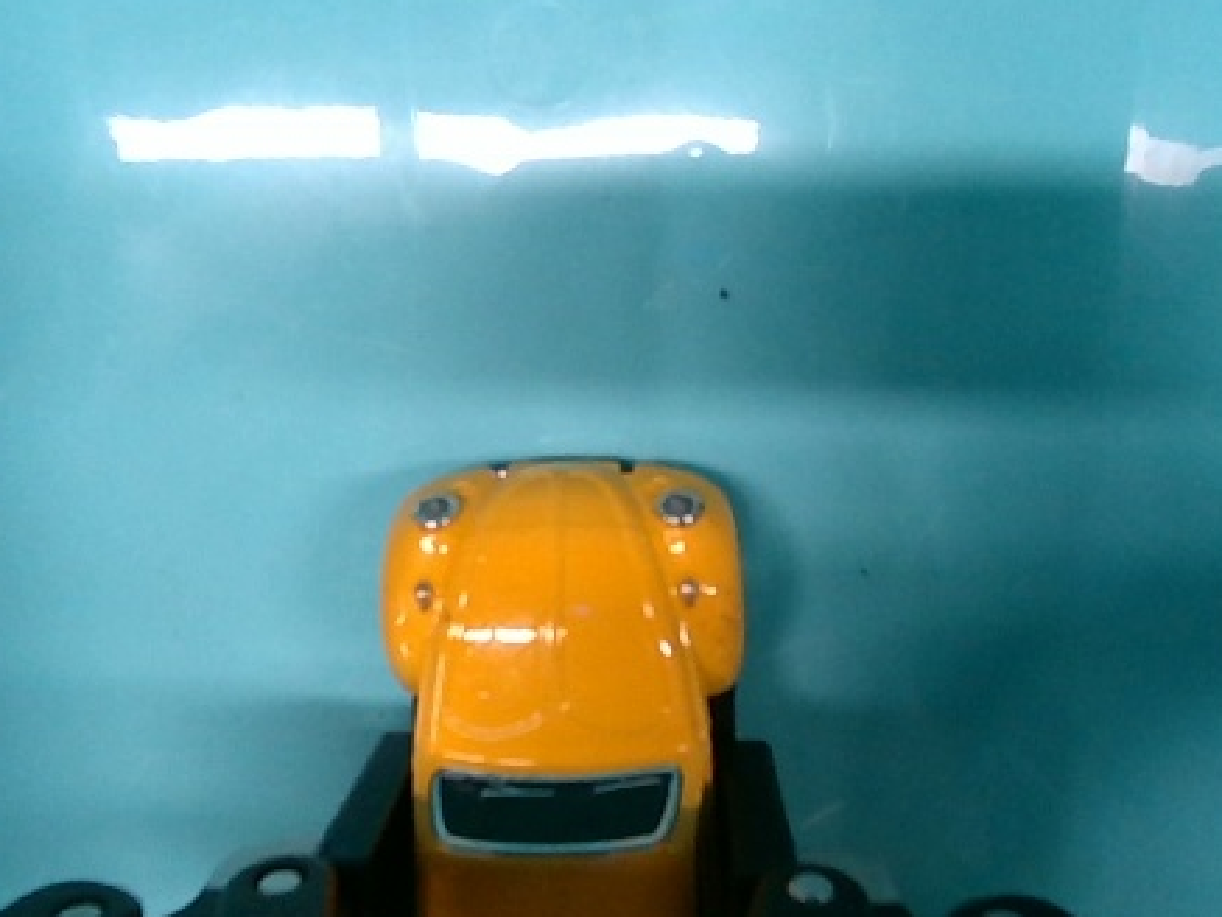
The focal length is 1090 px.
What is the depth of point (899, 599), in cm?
16.0
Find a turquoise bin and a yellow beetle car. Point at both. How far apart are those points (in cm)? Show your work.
Turquoise bin: at (963, 149), depth: about 14.7 cm
Yellow beetle car: at (560, 591), depth: about 13.4 cm
Gap across the image: about 7.9 cm
Depth gap = 14.7 - 13.4 = 1.3 cm
Distance = sqrt(gap across the image^2 + depth gap^2) = sqrt(7.9^2 + 1.3^2) = 8.0 cm
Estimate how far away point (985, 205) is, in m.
0.148
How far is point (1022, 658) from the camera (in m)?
0.160
